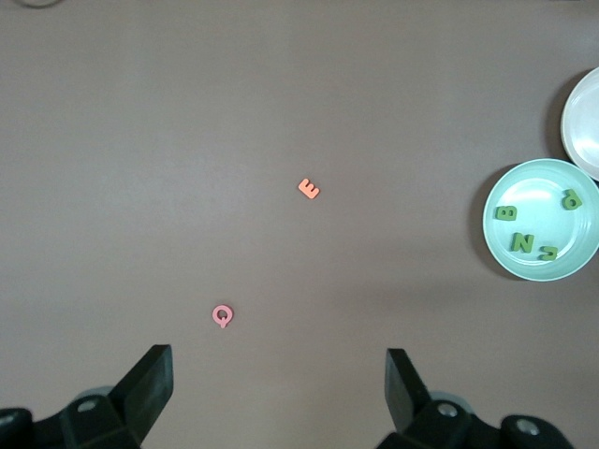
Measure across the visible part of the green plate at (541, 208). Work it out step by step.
Physical size ≈ 19.7 cm
Edges: (540, 159), (540, 281)
Size in the image = 281 - 159 = 122 px
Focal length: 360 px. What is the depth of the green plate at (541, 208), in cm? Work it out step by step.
Distance = focal length * physical size / size in the image = 360 * 19.7 / 122 = 58.1 cm
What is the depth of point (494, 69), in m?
0.595
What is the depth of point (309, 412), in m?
0.624
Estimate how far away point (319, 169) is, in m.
0.605
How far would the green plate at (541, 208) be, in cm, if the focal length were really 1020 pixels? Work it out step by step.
Distance = focal length * physical size / size in the image = 1020 * 19.7 / 122 = 164.7 cm
